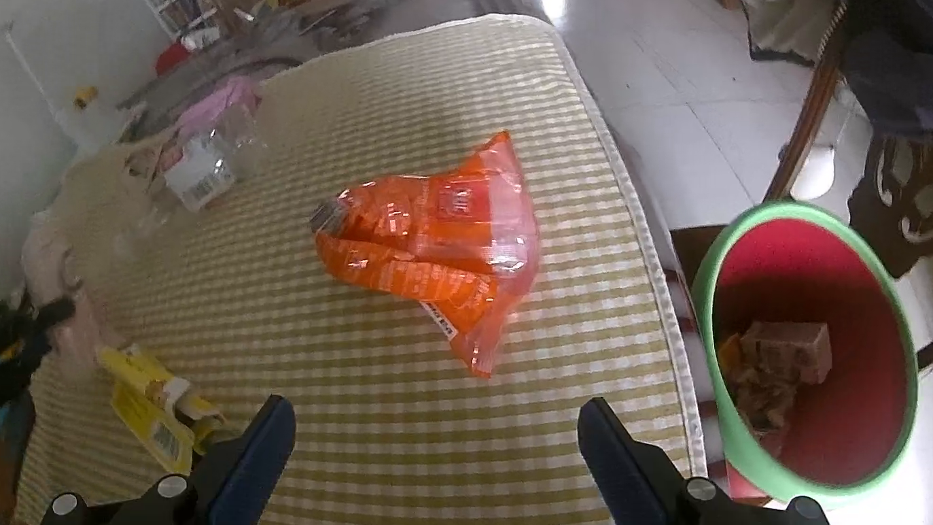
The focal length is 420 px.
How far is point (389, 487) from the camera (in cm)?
18.0
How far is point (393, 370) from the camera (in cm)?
20.9
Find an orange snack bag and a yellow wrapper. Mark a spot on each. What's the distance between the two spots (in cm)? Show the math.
Orange snack bag: at (435, 250), depth ≈ 19.4 cm
Yellow wrapper: at (153, 400), depth ≈ 18.2 cm
Offset across the image ≈ 17.0 cm
Depth offset = 19.4 - 18.2 = 1.2 cm
Straight-line distance = √(offset across the image² + depth offset²) = √(17.0² + 1.2²) = 17.0 cm
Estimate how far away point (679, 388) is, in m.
0.159
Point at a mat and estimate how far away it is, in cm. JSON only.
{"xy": [435, 482], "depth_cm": 17.5}
